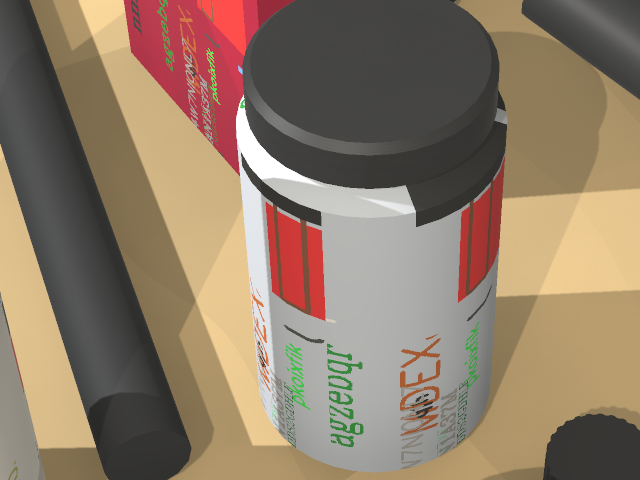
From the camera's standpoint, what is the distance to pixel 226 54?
0.547 meters

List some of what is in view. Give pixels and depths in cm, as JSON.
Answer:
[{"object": "jar", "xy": [372, 225], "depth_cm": 42.2}]

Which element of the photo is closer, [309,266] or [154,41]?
[309,266]

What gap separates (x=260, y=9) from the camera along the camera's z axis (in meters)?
0.511

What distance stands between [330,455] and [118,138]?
15.8 cm

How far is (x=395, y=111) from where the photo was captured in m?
0.416

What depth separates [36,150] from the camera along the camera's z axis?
56.0 cm

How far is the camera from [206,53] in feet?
1.843

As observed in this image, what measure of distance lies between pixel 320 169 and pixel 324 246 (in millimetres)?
23

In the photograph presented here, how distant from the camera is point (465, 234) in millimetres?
437

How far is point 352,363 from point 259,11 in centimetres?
11.2

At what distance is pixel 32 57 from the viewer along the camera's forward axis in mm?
592

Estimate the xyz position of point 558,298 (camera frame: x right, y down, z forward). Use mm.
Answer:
(73, 18, 545)

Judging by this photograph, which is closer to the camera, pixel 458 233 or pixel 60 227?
pixel 458 233

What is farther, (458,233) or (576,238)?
(576,238)

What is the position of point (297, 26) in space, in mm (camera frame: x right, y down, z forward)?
(-6, -52, 438)

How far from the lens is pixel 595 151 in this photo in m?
0.588

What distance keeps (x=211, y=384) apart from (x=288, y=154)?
12.7cm
